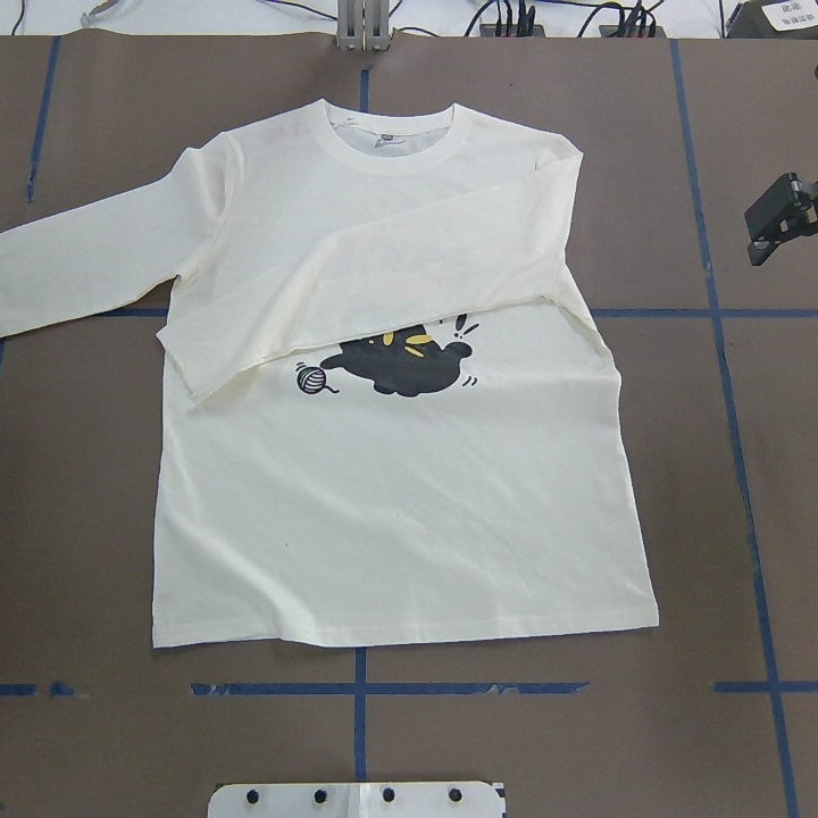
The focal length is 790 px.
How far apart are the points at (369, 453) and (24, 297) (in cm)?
43.2
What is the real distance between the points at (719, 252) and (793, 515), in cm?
31.5
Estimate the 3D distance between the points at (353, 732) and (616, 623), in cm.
27.5
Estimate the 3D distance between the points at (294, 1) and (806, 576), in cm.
104.5
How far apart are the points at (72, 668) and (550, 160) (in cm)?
76.9
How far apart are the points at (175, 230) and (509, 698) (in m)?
0.632
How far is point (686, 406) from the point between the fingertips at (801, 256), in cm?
19.8
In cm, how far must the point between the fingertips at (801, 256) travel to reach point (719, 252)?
20.5
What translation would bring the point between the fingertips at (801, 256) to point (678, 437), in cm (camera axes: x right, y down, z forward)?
-6.9, 17.2, 11.9
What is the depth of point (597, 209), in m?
0.949
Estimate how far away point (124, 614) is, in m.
0.782
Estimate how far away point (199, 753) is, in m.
0.735
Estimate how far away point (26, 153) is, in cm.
97.4
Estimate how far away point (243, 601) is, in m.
0.777
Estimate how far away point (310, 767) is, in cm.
73.4
